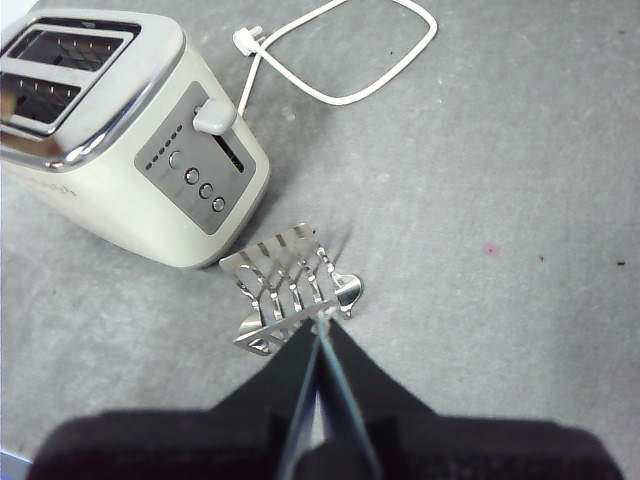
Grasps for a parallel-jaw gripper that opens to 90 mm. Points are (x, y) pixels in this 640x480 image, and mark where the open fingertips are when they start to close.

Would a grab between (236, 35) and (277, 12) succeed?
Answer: No

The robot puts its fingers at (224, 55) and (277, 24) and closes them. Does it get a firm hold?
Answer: Yes

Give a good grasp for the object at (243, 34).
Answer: [[239, 55], [266, 27]]

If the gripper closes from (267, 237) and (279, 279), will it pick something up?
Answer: Yes

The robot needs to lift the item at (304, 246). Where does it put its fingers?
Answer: [[311, 219], [320, 267]]

